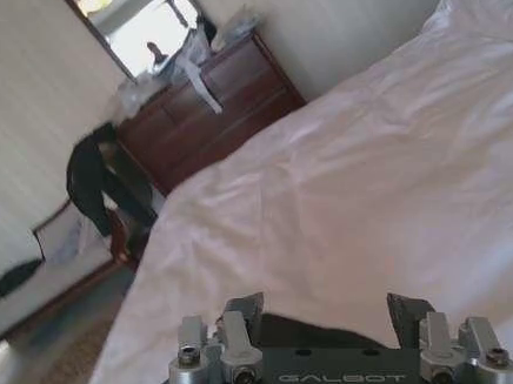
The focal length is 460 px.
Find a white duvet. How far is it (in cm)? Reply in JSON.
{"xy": [493, 175], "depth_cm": 60.7}
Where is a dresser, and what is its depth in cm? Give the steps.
Position in the image: (177, 135)
Edge pixels: (135, 162), (279, 67)
Size in pixels = √((279 - 135)² + (162 - 67)²) = 173 px
Real size ≈ 114.6 cm
Distance = focal length · real size / size in pixels = 460 · 114.6 / 173 = 304.7 cm
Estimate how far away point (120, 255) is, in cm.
298.2
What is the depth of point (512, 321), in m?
0.428
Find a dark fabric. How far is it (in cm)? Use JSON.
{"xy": [15, 276], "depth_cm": 358.1}
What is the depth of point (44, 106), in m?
3.298
